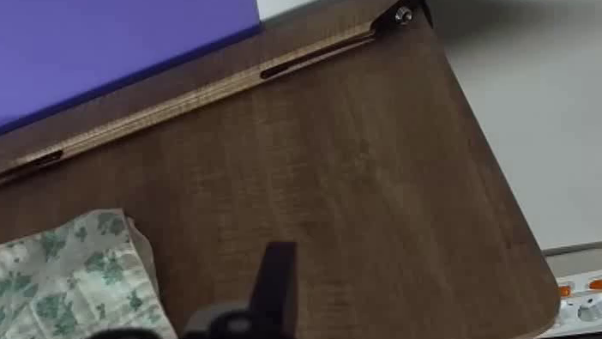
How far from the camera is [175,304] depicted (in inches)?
15.09

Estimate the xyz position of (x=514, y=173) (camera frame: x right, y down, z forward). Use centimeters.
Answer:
(19.9, 0.4, 57.5)

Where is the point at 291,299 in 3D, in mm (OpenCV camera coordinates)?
(-2, 29, 138)

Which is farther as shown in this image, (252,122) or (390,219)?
(252,122)

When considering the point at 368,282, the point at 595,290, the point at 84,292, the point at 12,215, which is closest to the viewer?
the point at 368,282

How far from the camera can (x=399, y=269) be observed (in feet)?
1.15

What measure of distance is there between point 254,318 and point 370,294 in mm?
238

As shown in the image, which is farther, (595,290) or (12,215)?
(595,290)

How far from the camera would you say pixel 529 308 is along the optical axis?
31.7cm

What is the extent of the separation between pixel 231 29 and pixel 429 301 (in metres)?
0.26

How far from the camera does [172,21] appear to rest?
18.49 inches

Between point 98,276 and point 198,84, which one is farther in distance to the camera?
point 198,84

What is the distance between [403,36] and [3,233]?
1.024 ft

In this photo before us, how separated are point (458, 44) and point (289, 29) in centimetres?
14.0

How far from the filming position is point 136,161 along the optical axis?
0.46 m

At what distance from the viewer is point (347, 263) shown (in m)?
0.36

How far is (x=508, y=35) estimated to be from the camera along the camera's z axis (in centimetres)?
49.8

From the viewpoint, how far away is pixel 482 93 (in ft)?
1.72

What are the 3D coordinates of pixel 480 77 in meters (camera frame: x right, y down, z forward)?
(0.150, -0.076, 0.517)

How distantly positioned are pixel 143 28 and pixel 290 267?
368 millimetres

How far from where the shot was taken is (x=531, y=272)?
1.070 ft

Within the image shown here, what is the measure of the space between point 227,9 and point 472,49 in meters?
0.20

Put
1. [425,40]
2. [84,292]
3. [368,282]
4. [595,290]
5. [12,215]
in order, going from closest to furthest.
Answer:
[368,282]
[84,292]
[425,40]
[12,215]
[595,290]
